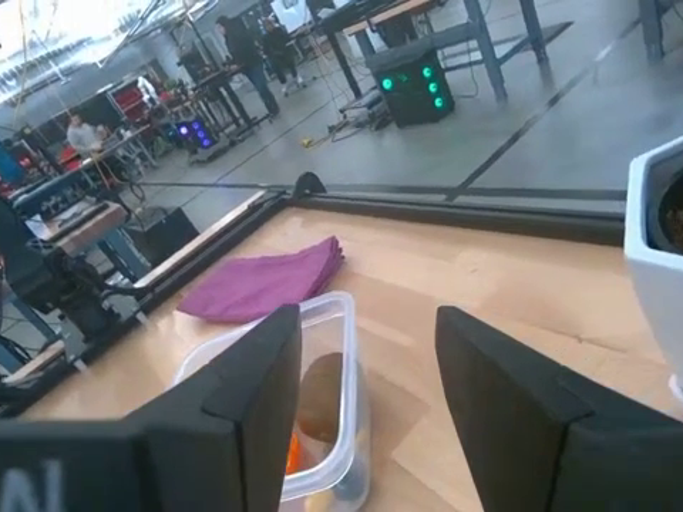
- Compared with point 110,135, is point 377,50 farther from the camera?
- No
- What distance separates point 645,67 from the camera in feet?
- About 8.6 feet
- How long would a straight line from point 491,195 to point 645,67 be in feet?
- About 4.3 feet
